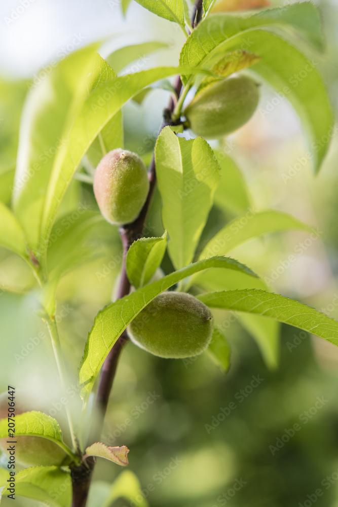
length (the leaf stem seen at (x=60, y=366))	52 millimetres
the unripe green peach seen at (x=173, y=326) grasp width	25 millimetres
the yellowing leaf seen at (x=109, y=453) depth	181 millimetres
